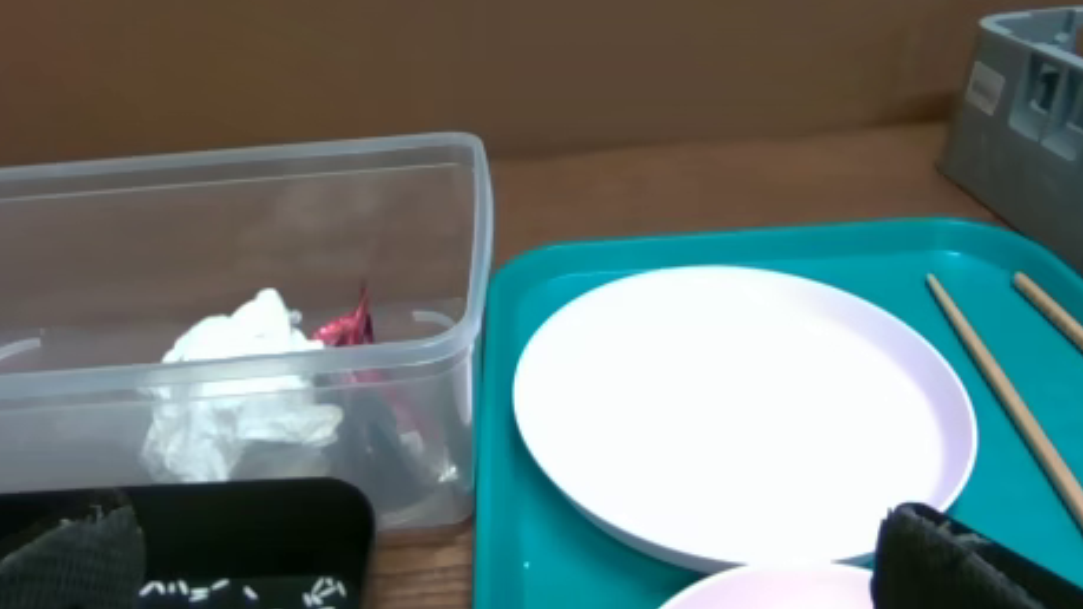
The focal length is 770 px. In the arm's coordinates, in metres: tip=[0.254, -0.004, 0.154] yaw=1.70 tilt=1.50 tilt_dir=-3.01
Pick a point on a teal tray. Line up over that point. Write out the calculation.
Teal tray: at (569, 591)
Going straight down, the gripper lands: below the image
Offset right in the image ≈ 0.012 m
Offset up in the image ≈ 0.112 m
Image right, in the arm's axes = (cos(yaw), sin(yaw)) = (cos(1.70), sin(1.70)) = (-0.129, 0.992)
Image up, in the arm's axes = (-sin(yaw), cos(yaw)) = (-0.992, -0.129)
Move = offset right × image right + offset up × image up = 0.012 × (-0.129, 0.992) + 0.112 × (-0.992, -0.129) = (-0.113, -0.003) m
Goal = tip + move = (0.254, -0.004) + (-0.113, -0.003) = (0.141, -0.007) m
Length of the move = √((-0.113)² + (-0.003)²) = 0.113 m
Lined up already (within 0.02 m)? 0.113 ≥ 0.02, so no
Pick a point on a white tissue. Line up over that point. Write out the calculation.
White tissue: at (218, 414)
Going straight down, the gripper lands: below the image
Offset right in the image ≈ -0.101 m
Offset up in the image ≈ 0.128 m
Image right, in the arm's axes = (cos(yaw), sin(yaw)) = (cos(1.70), sin(1.70)) = (-0.129, 0.992)
Image up, in the arm's axes = (-sin(yaw), cos(yaw)) = (-0.992, -0.129)
Move = offset right × image right + offset up × image up = -0.101 × (-0.129, 0.992) + 0.128 × (-0.992, -0.129) = (-0.114, -0.117) m
Goal = tip + move = (0.254, -0.004) + (-0.114, -0.117) = (0.140, -0.121) m
Length of the move = √((-0.114)² + (-0.117)²) = 0.163 m
Lined up already (within 0.02 m)? 0.163 ≥ 0.02, so no
